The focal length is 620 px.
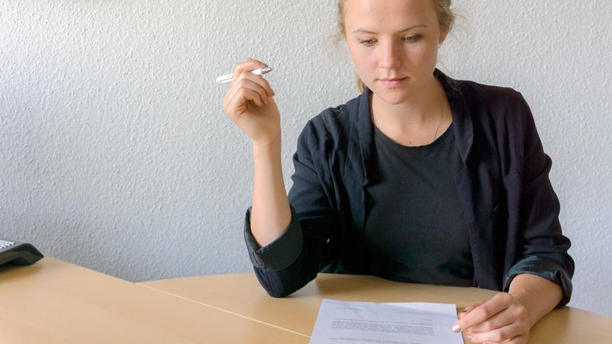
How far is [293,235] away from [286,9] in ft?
2.37

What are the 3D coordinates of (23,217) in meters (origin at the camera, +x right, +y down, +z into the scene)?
(-0.77, 0.13, 1.70)

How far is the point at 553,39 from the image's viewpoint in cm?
158

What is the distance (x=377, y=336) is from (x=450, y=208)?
1.29 ft

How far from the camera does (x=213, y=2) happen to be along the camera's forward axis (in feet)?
5.21

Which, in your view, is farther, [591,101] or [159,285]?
[591,101]

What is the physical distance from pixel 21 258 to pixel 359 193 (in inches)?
25.8

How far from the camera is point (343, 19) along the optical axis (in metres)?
1.21

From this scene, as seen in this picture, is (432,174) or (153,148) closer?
(432,174)

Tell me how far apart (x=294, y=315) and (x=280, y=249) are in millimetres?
136

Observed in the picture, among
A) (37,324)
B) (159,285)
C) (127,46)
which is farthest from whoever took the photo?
(127,46)

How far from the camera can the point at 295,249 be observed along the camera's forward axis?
3.63ft

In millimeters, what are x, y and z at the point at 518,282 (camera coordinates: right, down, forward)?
(353, 183, 1030)

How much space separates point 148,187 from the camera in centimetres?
171

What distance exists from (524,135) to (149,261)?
1093 mm

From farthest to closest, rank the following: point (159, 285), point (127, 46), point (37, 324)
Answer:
1. point (127, 46)
2. point (159, 285)
3. point (37, 324)

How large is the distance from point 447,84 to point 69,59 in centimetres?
97

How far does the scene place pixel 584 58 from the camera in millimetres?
1590

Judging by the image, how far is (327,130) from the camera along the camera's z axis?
4.22ft

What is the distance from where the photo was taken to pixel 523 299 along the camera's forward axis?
0.96 m

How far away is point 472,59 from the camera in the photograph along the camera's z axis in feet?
5.29

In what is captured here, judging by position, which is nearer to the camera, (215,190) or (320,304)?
(320,304)

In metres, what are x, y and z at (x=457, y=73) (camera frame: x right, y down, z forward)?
(0.40, -0.26, 1.63)
